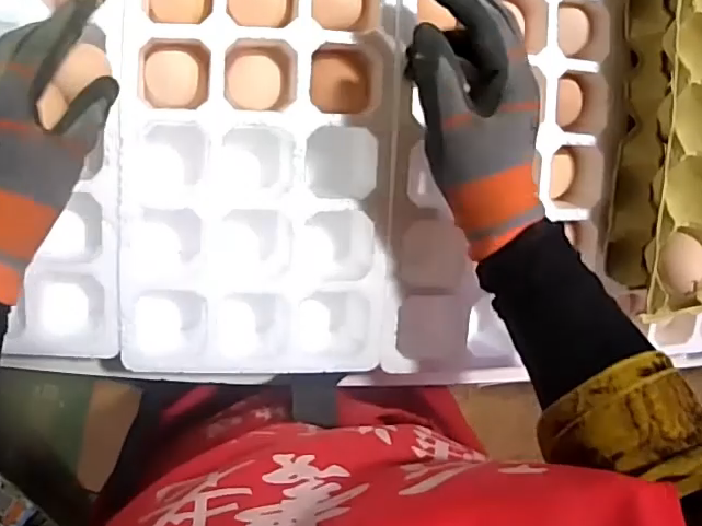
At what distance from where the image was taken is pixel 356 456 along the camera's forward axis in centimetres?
33.8

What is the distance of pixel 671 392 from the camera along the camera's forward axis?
339mm

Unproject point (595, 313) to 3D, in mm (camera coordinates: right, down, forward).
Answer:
(142, 31, 373)

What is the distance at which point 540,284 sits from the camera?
0.379 meters

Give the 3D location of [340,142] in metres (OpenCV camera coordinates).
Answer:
(-0.008, -0.094, 0.522)

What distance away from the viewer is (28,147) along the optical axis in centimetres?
31.3

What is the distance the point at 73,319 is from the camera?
19.21 inches

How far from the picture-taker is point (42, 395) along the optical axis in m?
0.861

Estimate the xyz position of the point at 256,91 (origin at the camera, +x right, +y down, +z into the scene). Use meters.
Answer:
(-0.066, -0.121, 0.462)

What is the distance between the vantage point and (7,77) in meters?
0.303

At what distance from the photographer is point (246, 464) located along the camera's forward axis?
301 millimetres

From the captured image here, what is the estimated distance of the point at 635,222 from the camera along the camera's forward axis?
48.9 centimetres
